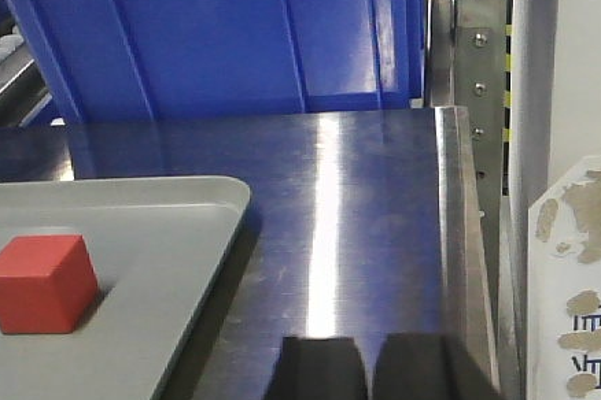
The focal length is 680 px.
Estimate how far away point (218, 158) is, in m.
0.496
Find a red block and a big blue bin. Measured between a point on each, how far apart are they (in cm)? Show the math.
Red block: pixel (37, 282), depth ≈ 31.1 cm
Big blue bin: pixel (163, 4), depth ≈ 53.6 cm
Offset across the image ≈ 19.1 cm
Depth offset = 53.6 - 31.1 = 22.5 cm
Straight-line distance = sqrt(offset across the image^2 + depth offset^2) = sqrt(19.1^2 + 22.5^2) = 29.5 cm
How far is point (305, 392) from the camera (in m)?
0.095
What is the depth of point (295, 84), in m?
0.572
